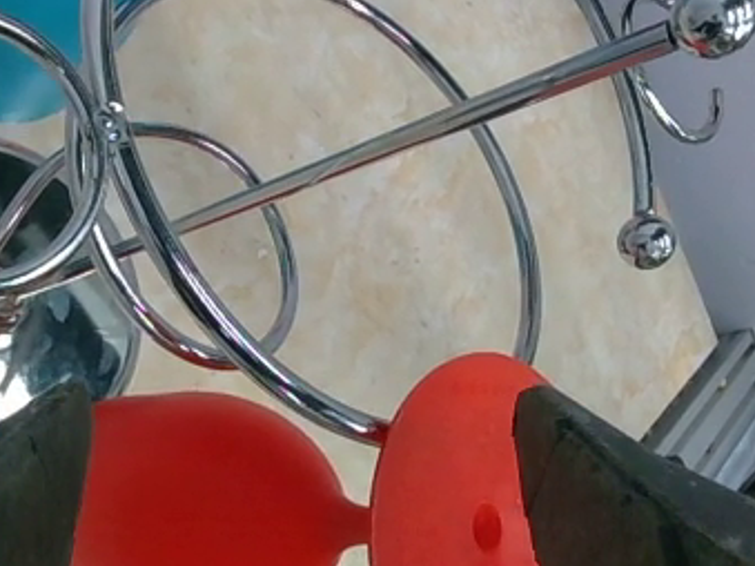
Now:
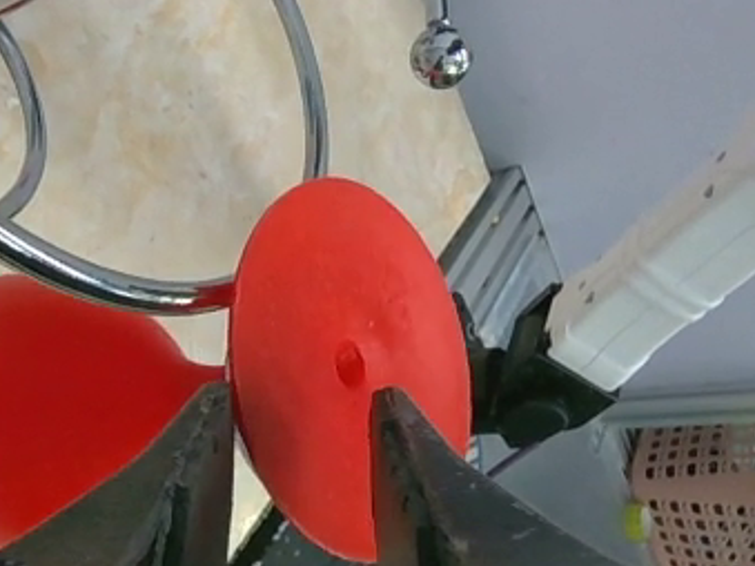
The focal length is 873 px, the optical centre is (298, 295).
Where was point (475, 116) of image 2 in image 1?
[702, 278]
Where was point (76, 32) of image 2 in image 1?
[320, 193]
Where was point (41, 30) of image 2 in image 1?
hidden
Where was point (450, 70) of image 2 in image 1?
[654, 253]
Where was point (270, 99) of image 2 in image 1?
[491, 255]
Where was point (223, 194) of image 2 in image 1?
[441, 343]
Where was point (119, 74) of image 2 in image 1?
[354, 231]
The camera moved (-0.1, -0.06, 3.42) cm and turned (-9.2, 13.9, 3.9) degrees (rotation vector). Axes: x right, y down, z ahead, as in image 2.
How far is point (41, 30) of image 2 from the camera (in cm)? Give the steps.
Same point in image 1: hidden, so can't triangulate
Depth ≈ 42.3 cm
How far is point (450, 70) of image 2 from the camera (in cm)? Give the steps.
Same point in image 1: (654, 253)
Lens distortion: small
Without the rotation = (654, 253) rotated by (9.2, -13.9, -3.9) degrees = (422, 101)
Shift in y = 101 - 70 = 31 px
Pixels from centre = 101 - 295 = -194 px
Depth = (focal length × move down - pixels from centre × move ahead) / shift = (873 × (-0.06) - (-194) × 3.42) / 31 = (-52.38 - (-663.48)) / 31 = 611.1 / 31 = 19.7 cm
